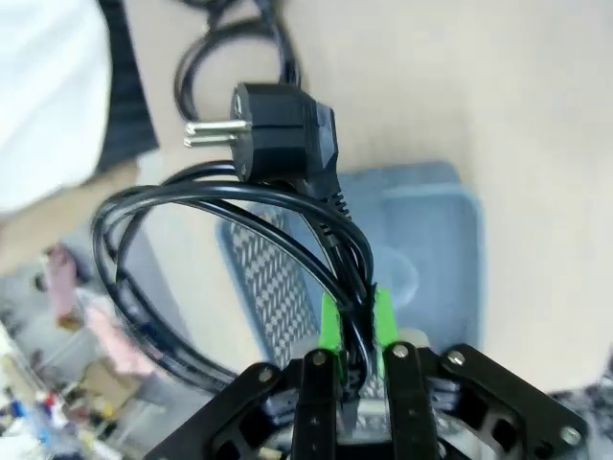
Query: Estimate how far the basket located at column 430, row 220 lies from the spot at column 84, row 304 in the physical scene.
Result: Around 102.4 inches.
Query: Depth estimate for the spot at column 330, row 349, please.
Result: About 4.4 inches from the camera.
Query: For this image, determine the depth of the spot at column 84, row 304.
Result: The camera is 85.7 inches from the spot at column 84, row 304.
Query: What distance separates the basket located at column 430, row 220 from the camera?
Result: It's roughly 14.3 inches from the lens.
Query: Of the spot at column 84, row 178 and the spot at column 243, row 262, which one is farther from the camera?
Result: I'd go with the spot at column 84, row 178.
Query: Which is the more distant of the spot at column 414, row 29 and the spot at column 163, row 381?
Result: The spot at column 163, row 381 is deeper.
